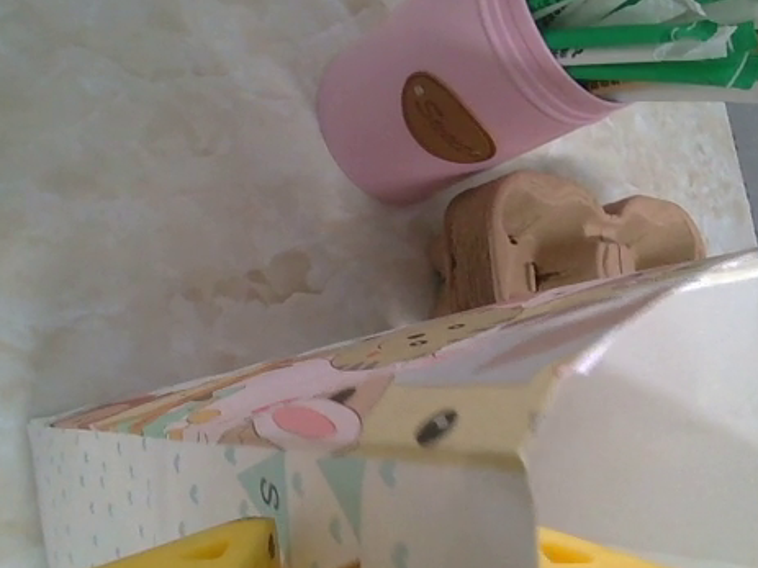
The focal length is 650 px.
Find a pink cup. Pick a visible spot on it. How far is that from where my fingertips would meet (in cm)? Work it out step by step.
Where the fingertips would meet: pixel (387, 551), depth ≈ 9.4 cm
Pink cup: pixel (452, 89), depth ≈ 30.1 cm
Forward = object depth − fingertip depth = 30.1 − 9.4 = 20.7 cm
Right of the fingertips ≈ 3.2 cm
Down from the fingertips ≈ -14.1 cm
Total distance = √(forward² + right² + down²) = √(20.7² + 3.2² + (-14.1)²) = 25.2 cm
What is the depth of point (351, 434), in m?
0.083
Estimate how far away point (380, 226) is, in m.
0.397
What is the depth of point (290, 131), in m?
0.368
